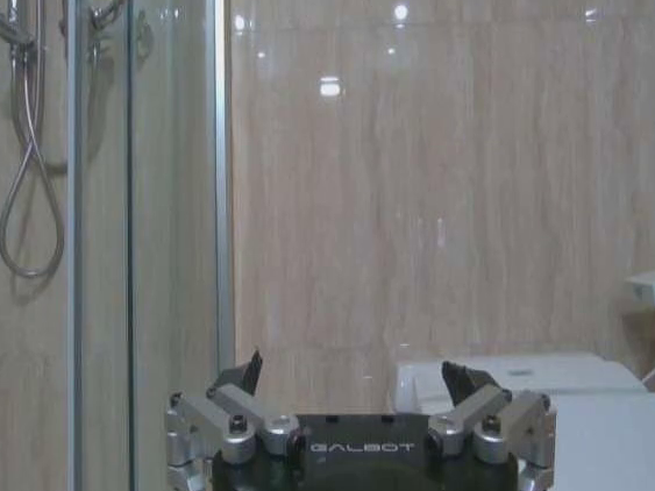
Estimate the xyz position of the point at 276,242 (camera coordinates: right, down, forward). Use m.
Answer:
(-0.122, -0.005, 0.893)

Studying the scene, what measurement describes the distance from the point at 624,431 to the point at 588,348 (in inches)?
14.35

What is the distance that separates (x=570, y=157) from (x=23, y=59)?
126.9 centimetres

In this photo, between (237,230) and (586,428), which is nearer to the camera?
(586,428)

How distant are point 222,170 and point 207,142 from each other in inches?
2.20

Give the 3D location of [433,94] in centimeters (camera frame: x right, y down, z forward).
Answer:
(25.4, -27.4, 91.6)

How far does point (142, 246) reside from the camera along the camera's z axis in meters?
0.536

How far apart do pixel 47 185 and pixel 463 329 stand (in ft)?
3.227

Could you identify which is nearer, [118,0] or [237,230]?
[118,0]

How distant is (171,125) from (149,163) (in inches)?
4.49

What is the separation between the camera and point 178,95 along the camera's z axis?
0.706 metres

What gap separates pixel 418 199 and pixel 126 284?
0.633m

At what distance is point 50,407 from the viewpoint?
85.6 centimetres

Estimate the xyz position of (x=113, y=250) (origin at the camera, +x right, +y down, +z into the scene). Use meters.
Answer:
(-0.271, 0.005, 0.484)

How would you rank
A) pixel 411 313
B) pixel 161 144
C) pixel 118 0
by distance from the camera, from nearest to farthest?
1. pixel 118 0
2. pixel 161 144
3. pixel 411 313

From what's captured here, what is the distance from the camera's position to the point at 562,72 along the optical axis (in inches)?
35.18

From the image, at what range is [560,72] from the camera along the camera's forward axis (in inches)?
35.20

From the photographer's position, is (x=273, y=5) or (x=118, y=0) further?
(x=273, y=5)

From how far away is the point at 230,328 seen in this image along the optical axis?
32.93 inches

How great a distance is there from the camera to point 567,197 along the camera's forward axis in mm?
861

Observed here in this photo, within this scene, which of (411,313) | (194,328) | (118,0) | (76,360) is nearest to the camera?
(76,360)

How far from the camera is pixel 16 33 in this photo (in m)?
0.856

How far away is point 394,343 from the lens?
0.869 metres
